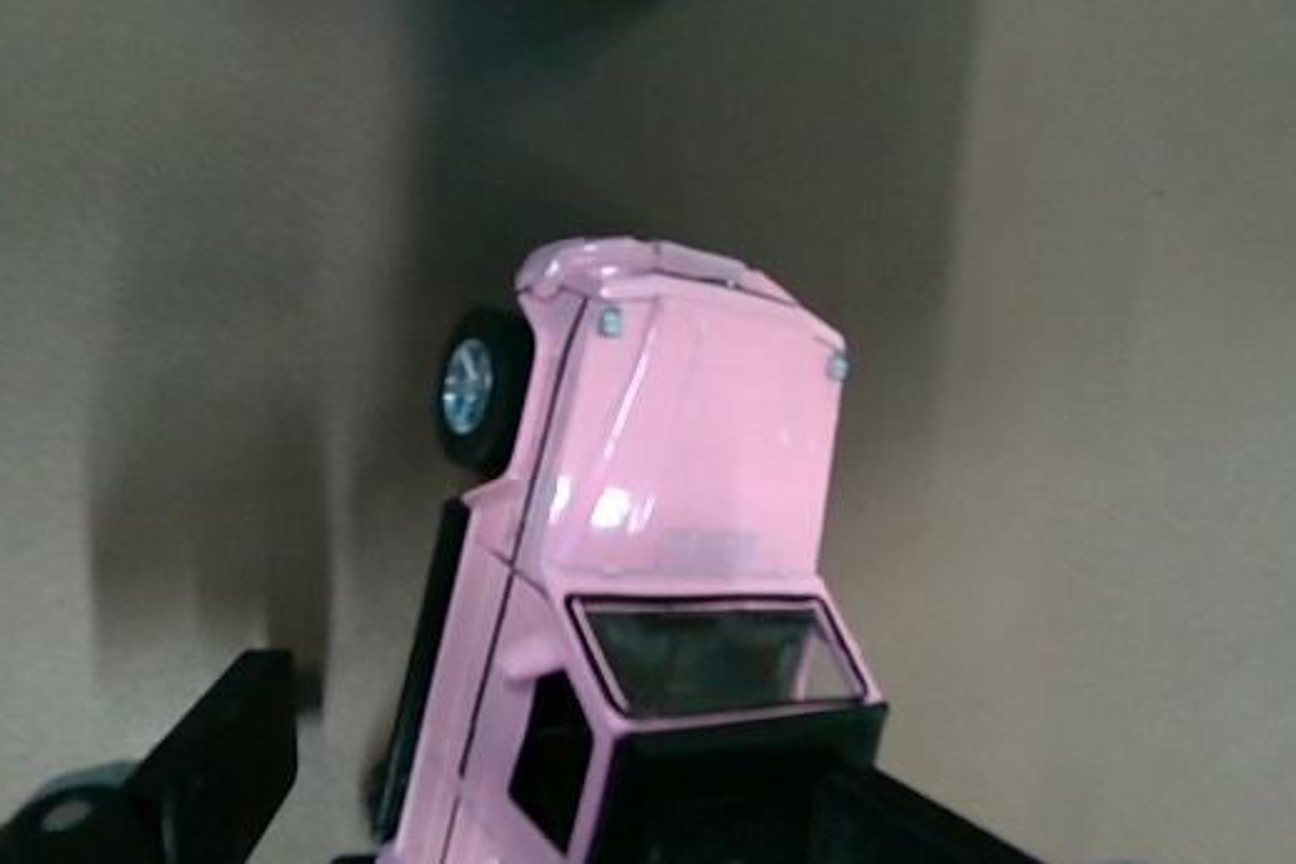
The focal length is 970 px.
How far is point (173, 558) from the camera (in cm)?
14.8
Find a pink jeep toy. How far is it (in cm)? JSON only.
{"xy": [635, 692], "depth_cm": 10.4}
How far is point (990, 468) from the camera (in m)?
0.178
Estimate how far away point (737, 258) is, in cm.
16.4
